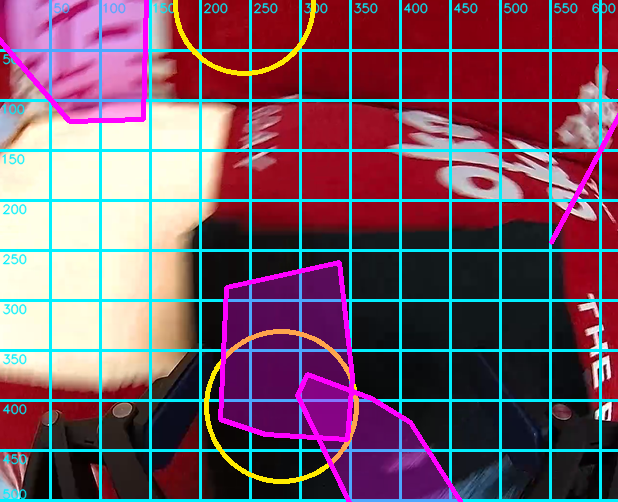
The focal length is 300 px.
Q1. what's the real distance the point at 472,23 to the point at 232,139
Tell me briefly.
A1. Roughly 13.1 in in a straight line.

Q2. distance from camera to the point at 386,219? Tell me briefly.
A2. Roughly 10.1 in.

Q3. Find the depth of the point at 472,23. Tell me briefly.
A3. Close to 9.9 in.

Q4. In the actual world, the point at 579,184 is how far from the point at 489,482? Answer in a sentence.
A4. It's about 20.3 in.

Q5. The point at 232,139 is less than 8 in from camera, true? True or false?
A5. False.

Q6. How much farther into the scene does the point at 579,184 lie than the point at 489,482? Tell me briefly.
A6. Something like 9.9 in.

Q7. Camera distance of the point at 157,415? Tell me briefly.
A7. 2.7 in, roughly.

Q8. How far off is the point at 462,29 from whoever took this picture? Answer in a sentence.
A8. That's 10.3 in.

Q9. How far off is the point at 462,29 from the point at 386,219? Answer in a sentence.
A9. It comes to 10.9 in.

